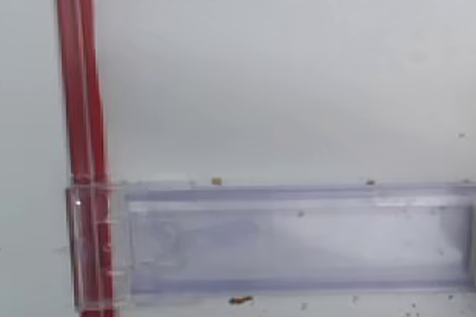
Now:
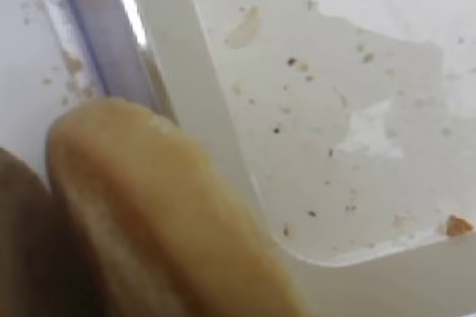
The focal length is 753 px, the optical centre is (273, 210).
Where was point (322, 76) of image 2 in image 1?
out of view
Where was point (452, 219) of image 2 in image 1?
out of view
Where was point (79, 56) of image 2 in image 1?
out of view
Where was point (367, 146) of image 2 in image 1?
out of view
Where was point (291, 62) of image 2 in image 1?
out of view
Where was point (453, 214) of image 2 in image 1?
out of view
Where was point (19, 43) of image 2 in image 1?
out of view
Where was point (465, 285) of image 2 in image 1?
out of view
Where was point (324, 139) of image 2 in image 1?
out of view
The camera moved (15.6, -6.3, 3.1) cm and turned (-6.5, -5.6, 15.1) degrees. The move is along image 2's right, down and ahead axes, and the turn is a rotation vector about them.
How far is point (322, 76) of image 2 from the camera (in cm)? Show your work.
Same point in image 1: out of view, so can't triangulate
Estimated depth ≈ 17.5 cm
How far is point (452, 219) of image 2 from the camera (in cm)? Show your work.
Same point in image 1: out of view, so can't triangulate
Estimated depth ≈ 19.0 cm
